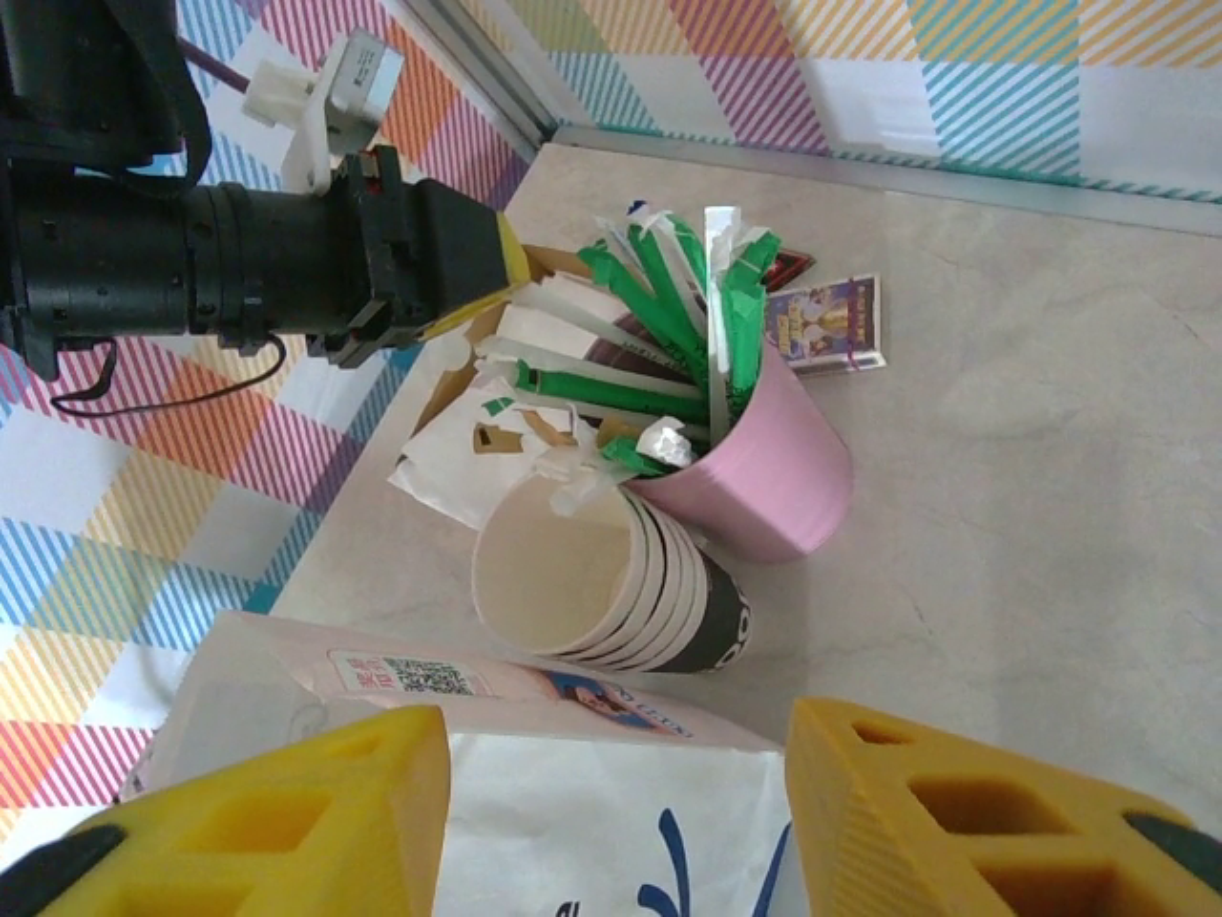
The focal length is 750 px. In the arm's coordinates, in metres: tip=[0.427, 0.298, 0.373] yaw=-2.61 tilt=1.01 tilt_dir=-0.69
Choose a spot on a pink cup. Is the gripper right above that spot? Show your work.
Pink cup: pixel (764, 480)
Going straight down, the gripper lands at: (956, 809)
Gap right in the image ≈ -0.050 m
Gap up in the image ≈ 0.149 m
Image right, in the arm's axes = (cos(yaw), sin(yaw)) = (cos(-2.61), sin(-2.61)) = (-0.862, -0.507)
Image up, in the arm's axes = (-sin(yaw), cos(yaw)) = (0.507, -0.862)
Move = gap right × image right + gap up × image up = -0.050 × (-0.862, -0.507) + 0.149 × (0.507, -0.862) = (0.119, -0.103) m
New position = tip + move = (0.427, 0.298) + (0.119, -0.103) = (0.546, 0.195) m
Distance to move = √(0.119² + (-0.103)²) = 0.157 m
Lined up (within 0.02 m)? 0.157 ≥ 0.02, so no
